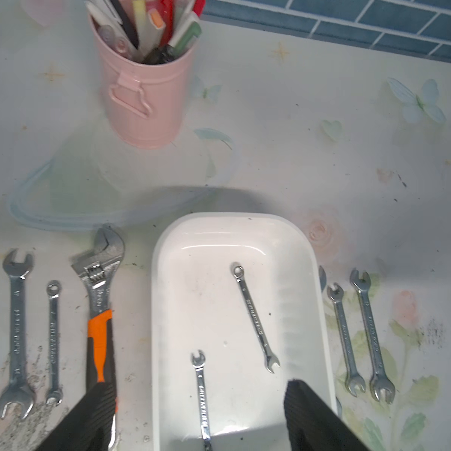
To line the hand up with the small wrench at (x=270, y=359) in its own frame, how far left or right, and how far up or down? 3.2 inches right / 6.3 inches down
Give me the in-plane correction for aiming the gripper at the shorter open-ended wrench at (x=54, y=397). 5.5 inches left / 6.0 inches down
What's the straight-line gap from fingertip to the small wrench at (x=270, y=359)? 8.8 inches
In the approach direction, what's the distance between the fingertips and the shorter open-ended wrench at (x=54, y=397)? 3.6 inches
